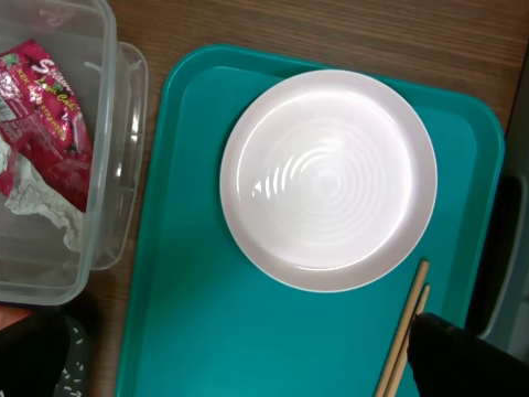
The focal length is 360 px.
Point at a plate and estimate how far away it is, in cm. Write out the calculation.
Location: (328, 172)
Edges: (328, 71), (328, 291)
Span in the image = 291 − 71 = 220 px
True span ≈ 18.7 cm
Distance from the camera = focal length × true span ÷ span in the image = 360 × 18.7 ÷ 220 = 30.6 cm
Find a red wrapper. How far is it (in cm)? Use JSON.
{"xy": [20, 84], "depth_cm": 27.0}
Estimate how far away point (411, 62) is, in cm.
32.0
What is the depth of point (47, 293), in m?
0.214
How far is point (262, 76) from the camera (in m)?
0.309
